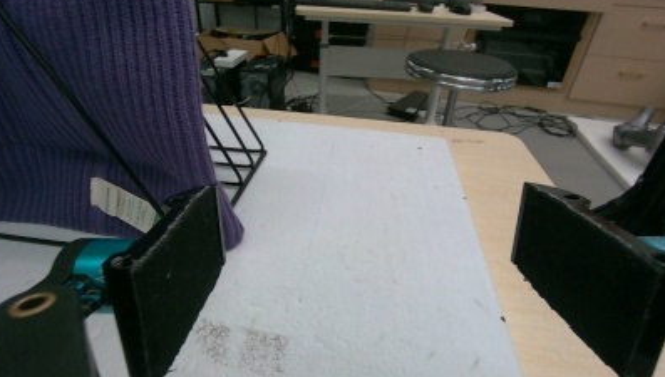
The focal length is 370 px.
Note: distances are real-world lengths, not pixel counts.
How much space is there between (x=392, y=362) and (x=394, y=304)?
0.125ft

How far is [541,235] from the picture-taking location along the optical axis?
0.300 feet

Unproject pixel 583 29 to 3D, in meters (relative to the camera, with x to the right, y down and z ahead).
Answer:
(1.509, -0.956, 2.180)

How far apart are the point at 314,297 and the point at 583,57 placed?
269.3cm

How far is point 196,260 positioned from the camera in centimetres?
8.6

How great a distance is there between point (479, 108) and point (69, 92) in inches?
100.83

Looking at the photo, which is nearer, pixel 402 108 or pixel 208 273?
pixel 208 273

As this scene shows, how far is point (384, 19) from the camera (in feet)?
4.292

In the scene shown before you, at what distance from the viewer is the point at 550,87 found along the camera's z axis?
2.372 metres

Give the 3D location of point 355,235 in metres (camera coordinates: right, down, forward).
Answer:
(0.017, 0.035, 0.269)

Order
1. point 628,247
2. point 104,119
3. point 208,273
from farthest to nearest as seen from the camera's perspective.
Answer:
point 104,119 → point 208,273 → point 628,247

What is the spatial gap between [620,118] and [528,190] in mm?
2930

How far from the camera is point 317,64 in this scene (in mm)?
2898

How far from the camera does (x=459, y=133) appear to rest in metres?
0.489

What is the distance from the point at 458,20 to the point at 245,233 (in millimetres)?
1339

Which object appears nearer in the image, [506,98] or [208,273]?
[208,273]

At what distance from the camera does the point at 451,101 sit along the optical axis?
113.5 centimetres

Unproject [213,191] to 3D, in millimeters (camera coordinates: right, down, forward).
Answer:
(-32, 1, 97)

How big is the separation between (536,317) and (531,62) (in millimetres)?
2593

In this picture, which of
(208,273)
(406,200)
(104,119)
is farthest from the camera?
(406,200)

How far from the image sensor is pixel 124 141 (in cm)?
20.8

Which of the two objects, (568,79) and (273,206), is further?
(568,79)

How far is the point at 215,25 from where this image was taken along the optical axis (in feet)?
10.334
